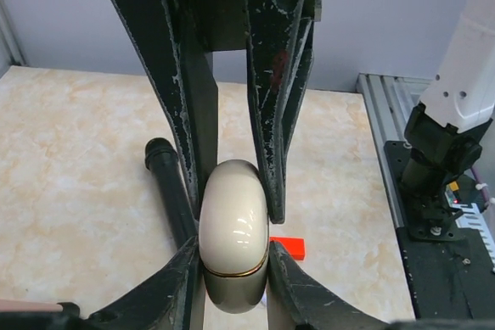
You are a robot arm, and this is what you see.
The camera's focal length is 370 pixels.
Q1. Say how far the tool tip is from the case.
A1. 1.4 in

